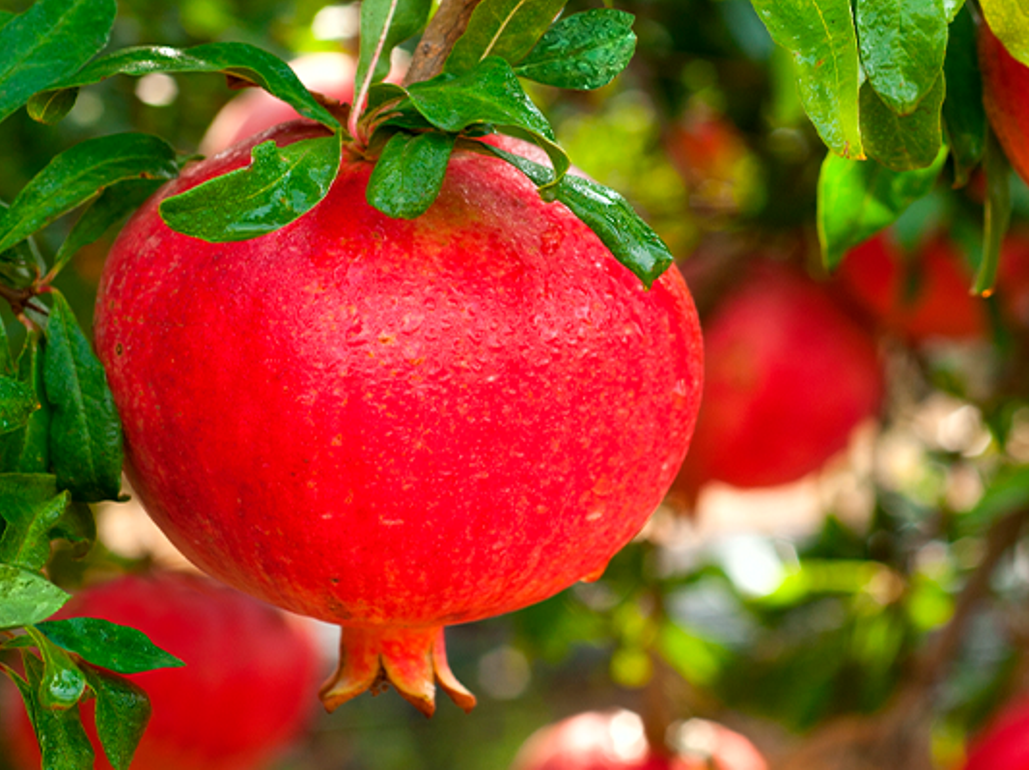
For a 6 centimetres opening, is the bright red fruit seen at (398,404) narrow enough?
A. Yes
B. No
B. No
